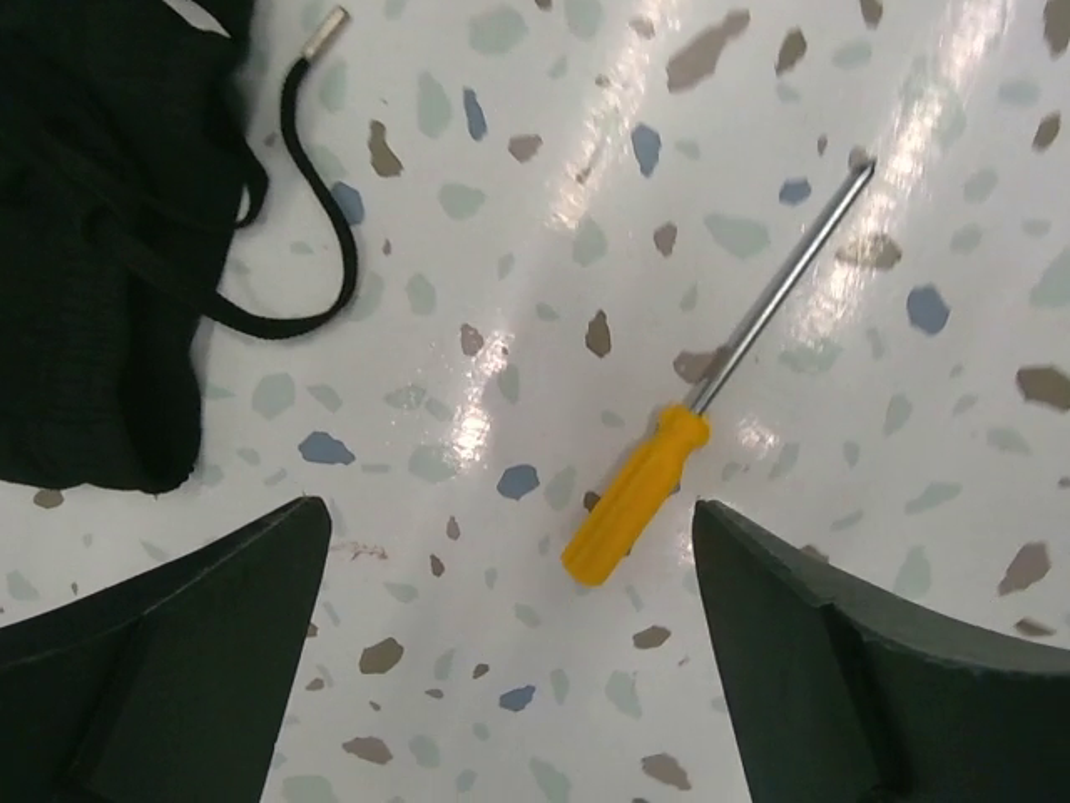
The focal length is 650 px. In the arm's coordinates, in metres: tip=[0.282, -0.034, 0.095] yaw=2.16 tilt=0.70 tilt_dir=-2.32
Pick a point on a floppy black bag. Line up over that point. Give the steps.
Floppy black bag: at (127, 163)
Where the gripper would land: (564, 437)
Error right in the picture ~ -0.136 m
Error up in the picture ~ 0.091 m
Picture right, in the arm's axes = (cos(yaw), sin(yaw)) = (cos(2.16), sin(2.16)) = (-0.556, 0.831)
Picture up, in the arm's axes = (-sin(yaw), cos(yaw)) = (-0.831, -0.556)
Move = error right * picture right + error up * picture up = -0.136 * (-0.556, 0.831) + 0.091 * (-0.831, -0.556) = (0.000, -0.164) m
New position = tip + move = (0.282, -0.034) + (0.000, -0.164) = (0.282, -0.198) m
Distance to move = sqrt(0.000**2 + (-0.164)**2) = 0.164 m
Lined up already (within 0.02 m)? 0.164 >= 0.02, so no
